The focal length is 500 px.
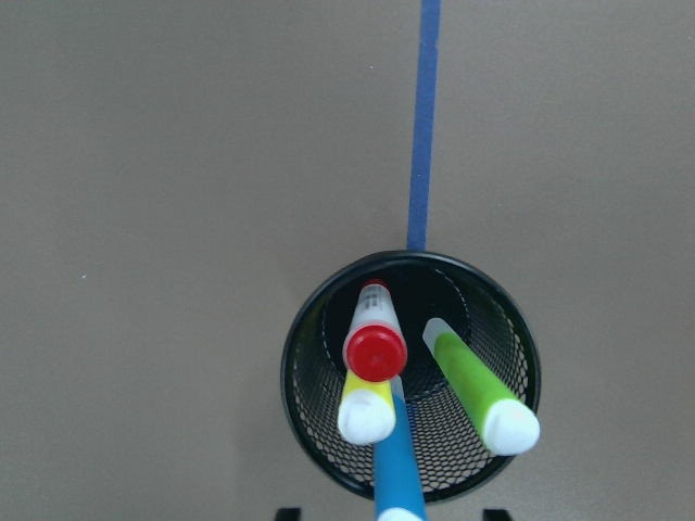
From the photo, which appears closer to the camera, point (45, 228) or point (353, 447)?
point (353, 447)

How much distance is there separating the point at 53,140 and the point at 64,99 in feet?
0.08

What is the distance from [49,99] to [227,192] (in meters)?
0.11

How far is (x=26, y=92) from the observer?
0.27 m

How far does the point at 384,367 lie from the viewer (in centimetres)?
12.3

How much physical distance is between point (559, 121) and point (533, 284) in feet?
0.28

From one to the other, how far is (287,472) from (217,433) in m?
0.04

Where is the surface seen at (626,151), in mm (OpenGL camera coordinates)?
(145, 56, -261)

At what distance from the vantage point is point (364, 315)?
14.3cm

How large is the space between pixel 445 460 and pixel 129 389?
7.09 inches

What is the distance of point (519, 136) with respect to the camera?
0.26 meters

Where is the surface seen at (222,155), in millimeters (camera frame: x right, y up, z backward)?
(-67, 55, -269)

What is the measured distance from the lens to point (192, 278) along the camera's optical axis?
0.27 metres

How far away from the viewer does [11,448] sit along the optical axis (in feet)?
0.93

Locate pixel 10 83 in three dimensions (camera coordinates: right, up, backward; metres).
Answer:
(-0.183, 0.095, -0.271)

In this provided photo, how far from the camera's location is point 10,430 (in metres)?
0.28

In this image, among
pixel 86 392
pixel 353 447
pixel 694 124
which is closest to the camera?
pixel 353 447

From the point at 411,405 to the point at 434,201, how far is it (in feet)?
0.35

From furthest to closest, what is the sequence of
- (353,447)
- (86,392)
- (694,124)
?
(86,392) → (694,124) → (353,447)

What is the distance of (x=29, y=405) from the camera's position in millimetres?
281

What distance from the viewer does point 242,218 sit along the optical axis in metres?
0.27

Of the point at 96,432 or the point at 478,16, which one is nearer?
the point at 478,16
